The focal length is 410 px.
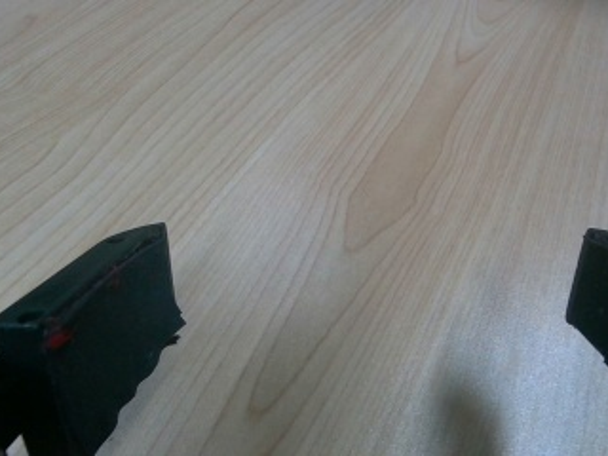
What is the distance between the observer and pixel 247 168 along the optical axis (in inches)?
6.54

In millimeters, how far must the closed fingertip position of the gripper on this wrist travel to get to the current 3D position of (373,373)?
35

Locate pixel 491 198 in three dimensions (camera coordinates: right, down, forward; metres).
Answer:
(0.072, -0.011, 0.153)

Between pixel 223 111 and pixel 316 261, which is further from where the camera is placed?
pixel 223 111

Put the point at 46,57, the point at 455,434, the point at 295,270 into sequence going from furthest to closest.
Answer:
the point at 46,57 → the point at 295,270 → the point at 455,434

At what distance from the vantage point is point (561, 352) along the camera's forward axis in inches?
4.64

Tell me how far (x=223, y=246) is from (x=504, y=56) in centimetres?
17.7

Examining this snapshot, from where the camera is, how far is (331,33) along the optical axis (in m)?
0.22

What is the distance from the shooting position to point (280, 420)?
111 mm

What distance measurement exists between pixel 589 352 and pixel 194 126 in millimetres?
168

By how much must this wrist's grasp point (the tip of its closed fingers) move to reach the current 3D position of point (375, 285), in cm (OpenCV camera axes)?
(0.6, 1.1, 2.1)

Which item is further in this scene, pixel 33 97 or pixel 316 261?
pixel 33 97

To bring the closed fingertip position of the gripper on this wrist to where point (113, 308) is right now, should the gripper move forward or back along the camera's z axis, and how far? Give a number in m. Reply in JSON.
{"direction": "back", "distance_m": 0.042}

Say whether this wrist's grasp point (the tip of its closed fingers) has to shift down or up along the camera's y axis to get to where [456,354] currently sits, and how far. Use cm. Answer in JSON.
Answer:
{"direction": "down", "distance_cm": 3.0}

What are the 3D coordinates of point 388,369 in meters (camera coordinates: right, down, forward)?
(0.025, 0.041, 0.118)

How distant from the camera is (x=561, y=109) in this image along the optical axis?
183 mm

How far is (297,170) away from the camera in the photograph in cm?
16.5

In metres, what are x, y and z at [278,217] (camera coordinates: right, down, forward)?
(-0.009, -0.004, 0.151)

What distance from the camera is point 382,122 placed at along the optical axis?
0.18 metres

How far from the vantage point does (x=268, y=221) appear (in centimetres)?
15.0

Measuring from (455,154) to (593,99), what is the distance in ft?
0.27

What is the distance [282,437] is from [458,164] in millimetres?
120

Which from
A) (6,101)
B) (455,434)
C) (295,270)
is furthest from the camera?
(6,101)

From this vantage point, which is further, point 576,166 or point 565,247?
point 576,166

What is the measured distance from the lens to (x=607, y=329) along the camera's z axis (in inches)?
3.01

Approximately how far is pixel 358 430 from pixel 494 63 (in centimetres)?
18.8

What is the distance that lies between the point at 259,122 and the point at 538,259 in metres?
0.12
